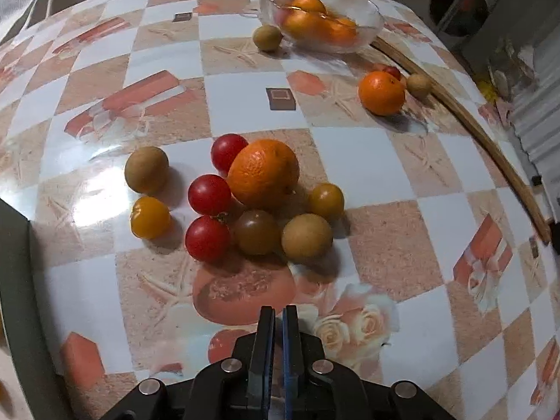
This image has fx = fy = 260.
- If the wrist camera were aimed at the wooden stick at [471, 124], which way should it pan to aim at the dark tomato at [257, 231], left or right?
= left
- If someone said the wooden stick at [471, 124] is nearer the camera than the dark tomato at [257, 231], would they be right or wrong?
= wrong
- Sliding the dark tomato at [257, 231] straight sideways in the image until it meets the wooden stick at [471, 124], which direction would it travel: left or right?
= right
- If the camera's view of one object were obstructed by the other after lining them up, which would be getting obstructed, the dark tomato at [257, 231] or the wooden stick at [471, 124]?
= the wooden stick
